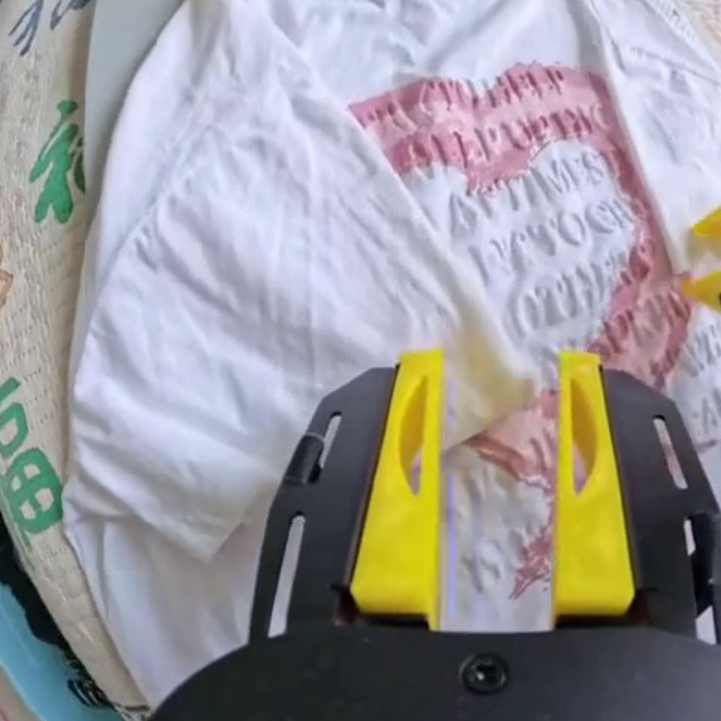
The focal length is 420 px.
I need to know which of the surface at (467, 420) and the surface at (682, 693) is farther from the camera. surface at (467, 420)
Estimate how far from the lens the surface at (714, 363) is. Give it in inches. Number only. 7.7
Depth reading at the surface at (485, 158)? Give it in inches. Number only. 8.4
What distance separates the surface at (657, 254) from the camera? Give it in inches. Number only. 8.0
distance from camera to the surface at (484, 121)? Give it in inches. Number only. 8.6
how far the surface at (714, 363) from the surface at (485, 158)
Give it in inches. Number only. 7.6
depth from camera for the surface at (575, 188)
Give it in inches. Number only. 8.3
